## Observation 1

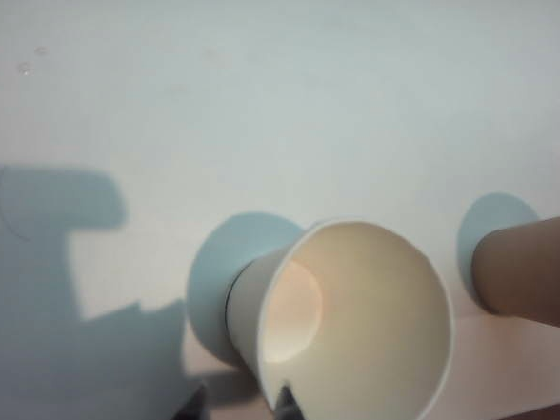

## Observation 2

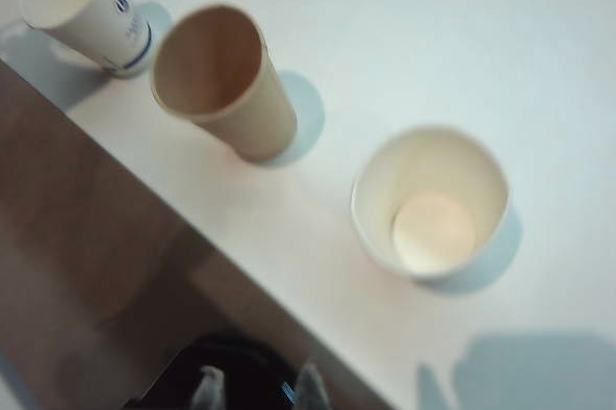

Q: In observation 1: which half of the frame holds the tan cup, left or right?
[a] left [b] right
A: b
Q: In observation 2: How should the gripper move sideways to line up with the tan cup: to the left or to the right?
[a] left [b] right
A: a
